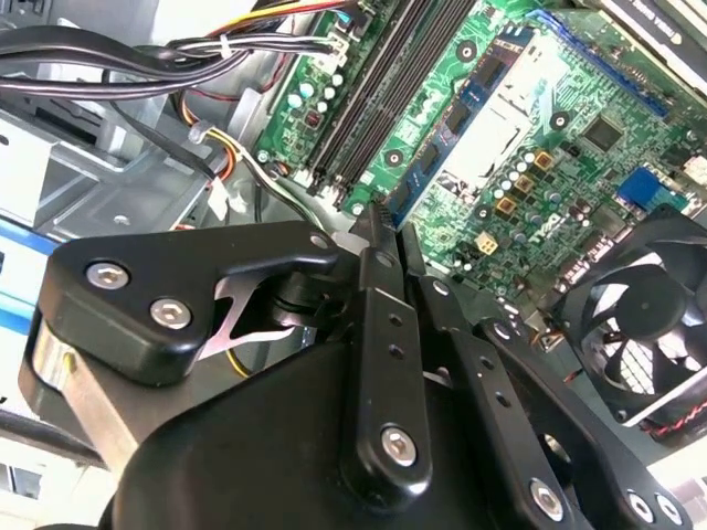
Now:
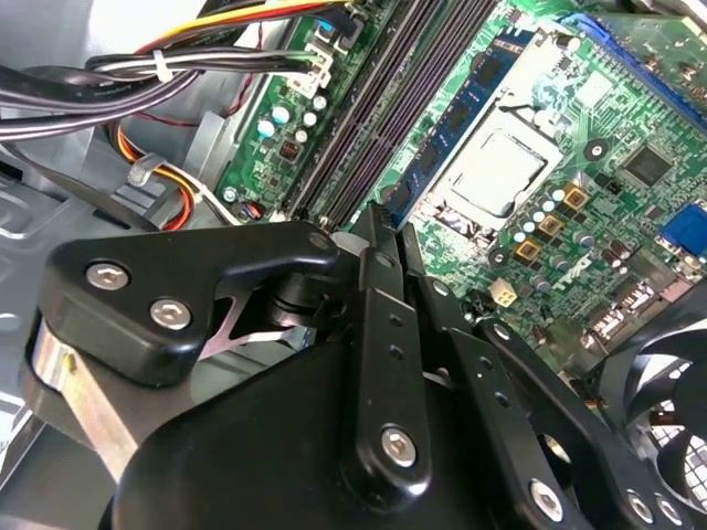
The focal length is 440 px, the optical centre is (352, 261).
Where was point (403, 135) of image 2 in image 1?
[403, 107]
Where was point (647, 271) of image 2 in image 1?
[607, 223]
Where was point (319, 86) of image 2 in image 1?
[338, 66]
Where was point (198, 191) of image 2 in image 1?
[239, 151]
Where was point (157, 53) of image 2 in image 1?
[223, 36]
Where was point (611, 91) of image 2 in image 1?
[569, 72]
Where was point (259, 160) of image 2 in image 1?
[287, 128]
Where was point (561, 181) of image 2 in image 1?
[532, 147]
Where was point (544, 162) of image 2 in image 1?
[517, 130]
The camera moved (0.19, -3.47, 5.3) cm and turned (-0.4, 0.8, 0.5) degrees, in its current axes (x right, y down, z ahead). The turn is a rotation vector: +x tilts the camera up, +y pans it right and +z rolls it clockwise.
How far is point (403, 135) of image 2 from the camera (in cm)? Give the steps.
In image 1: (403, 107)
Lens distortion: small
Without the rotation = (403, 107) rotated by (0.4, -0.8, -0.5) degrees = (396, 103)
Shift in y = 103 − 135 = -32 px
Pixels from centre = 103 − 261 = -158 px
Depth = (focal length × move down − pixels from centre × move ahead) / shift = (440 × (-3.47) − (-158) × 5.3) / (-32) = (-1526.8 − (-837.4)) / (-32) = -689.4 / (-32) = 21.5 cm
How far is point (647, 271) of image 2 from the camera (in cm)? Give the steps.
In image 1: (607, 223)
Lens distortion: small
Without the rotation = (607, 223) rotated by (0.4, -0.8, -0.5) degrees = (599, 218)
Shift in y = 218 − 271 = -53 px
Pixels from centre = 218 − 261 = -43 px
Depth = (focal length × move down − pixels from centre × move ahead) / shift = (440 × (-3.47) − (-43) × 5.3) / (-53) = (-1526.8 − (-227.9)) / (-53) = -1298.9 / (-53) = 24.5 cm
